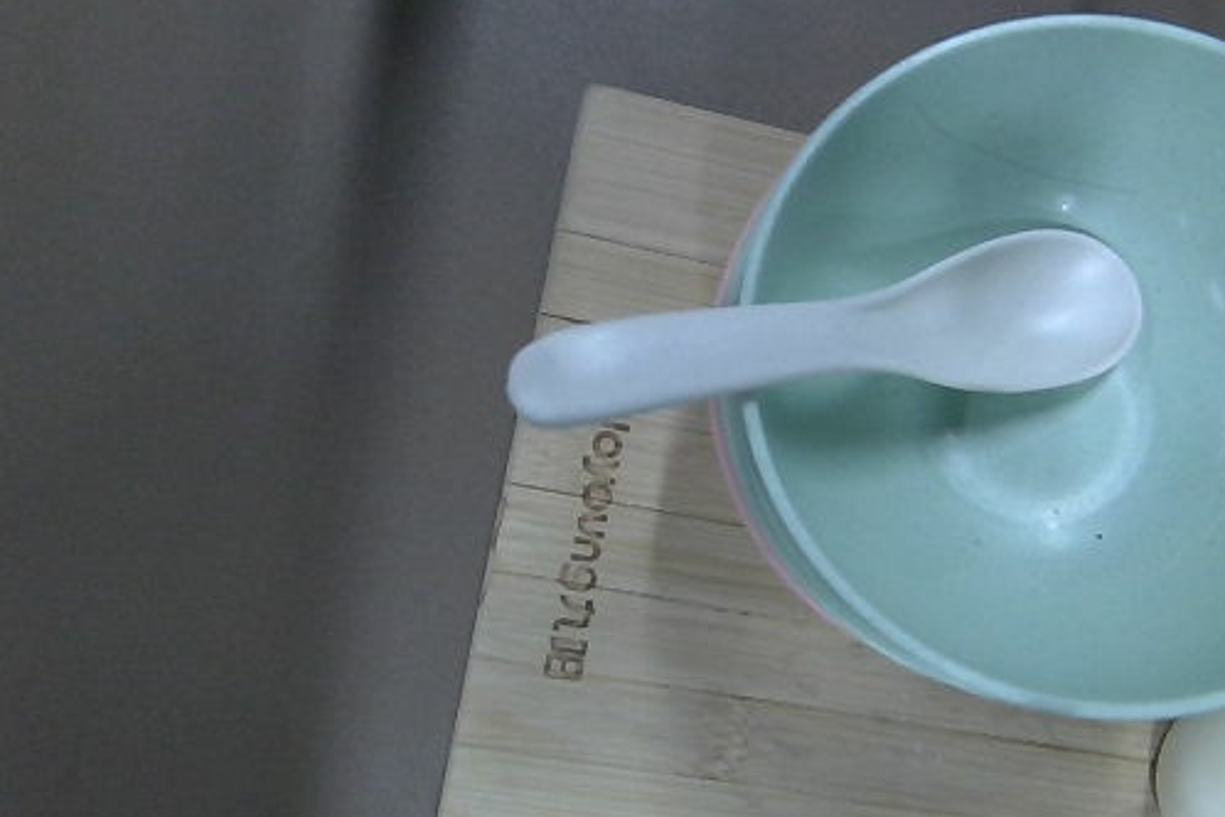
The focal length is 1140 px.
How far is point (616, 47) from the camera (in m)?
0.316
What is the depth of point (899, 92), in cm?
22.8
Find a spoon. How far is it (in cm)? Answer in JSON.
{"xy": [1036, 311], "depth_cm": 25.5}
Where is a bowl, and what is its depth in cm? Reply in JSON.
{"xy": [1157, 540], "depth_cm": 24.8}
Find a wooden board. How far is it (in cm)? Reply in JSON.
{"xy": [704, 793], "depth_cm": 30.1}
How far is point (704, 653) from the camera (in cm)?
30.2
